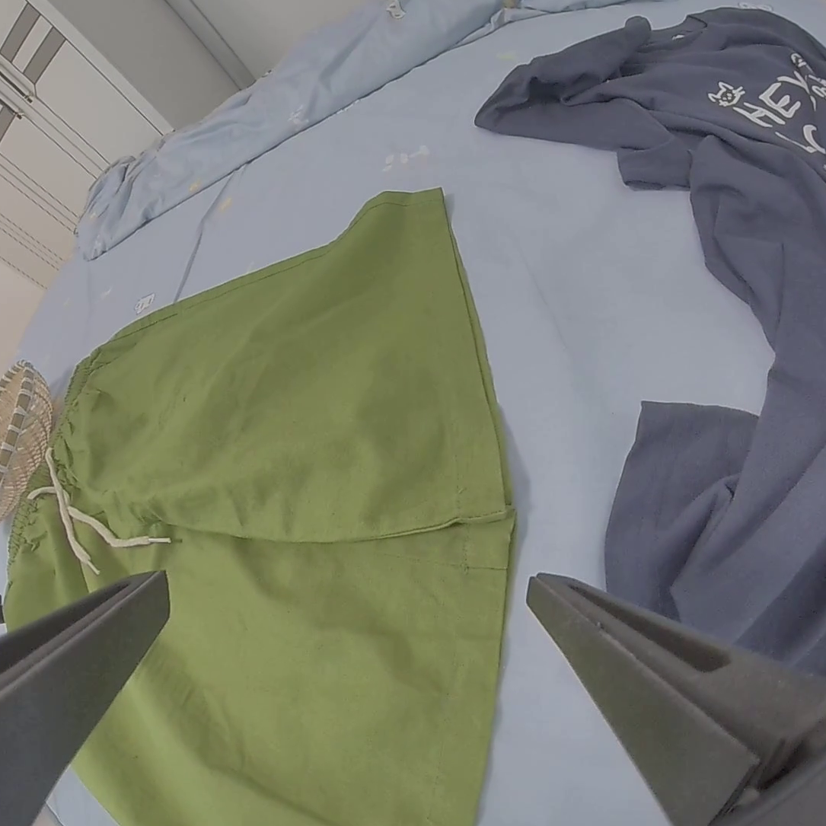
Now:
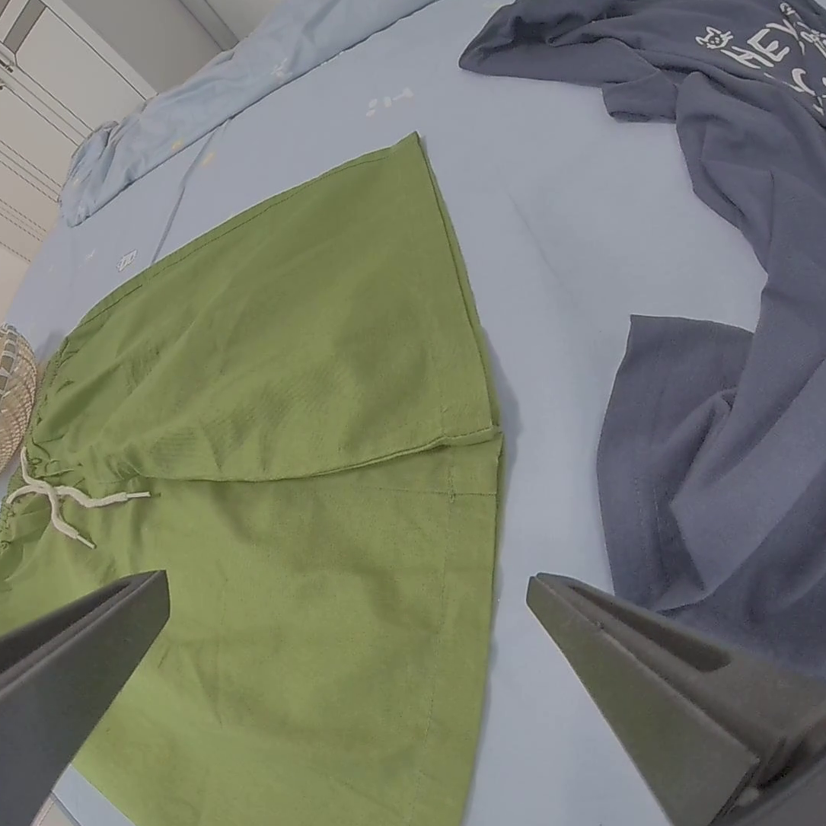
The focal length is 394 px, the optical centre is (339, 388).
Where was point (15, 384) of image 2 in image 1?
[32, 422]
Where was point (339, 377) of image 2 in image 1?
[360, 448]
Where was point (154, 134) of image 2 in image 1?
[174, 172]
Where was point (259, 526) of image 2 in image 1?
[280, 581]
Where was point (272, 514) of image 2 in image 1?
[293, 571]
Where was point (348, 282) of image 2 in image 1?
[368, 350]
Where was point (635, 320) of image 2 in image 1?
[645, 406]
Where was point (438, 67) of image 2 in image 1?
[453, 122]
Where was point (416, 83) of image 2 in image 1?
[433, 139]
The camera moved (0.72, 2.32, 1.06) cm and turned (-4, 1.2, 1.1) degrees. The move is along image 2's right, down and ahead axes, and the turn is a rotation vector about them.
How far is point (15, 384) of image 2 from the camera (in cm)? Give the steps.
In image 1: (32, 422)
Lens distortion: too large to triangulate
Depth ≈ 41.1 cm
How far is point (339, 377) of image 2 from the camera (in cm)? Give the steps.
In image 1: (360, 448)
Lens distortion: small
Corrected for the turn = (360, 448) rotated by (4, -1.2, -1.1) degrees = (352, 420)
Parallax in y = 420 - 377 = 43 px
Pixels from centre = 420 - 388 = 32 px
Depth = (focal length * move down - pixels from centre * move ahead) / parallax = (394 * 2.32 - 32 * 1.06) / 43 = (914.08 - 33.92) / 43 = 880.16 / 43 = 20.5 cm
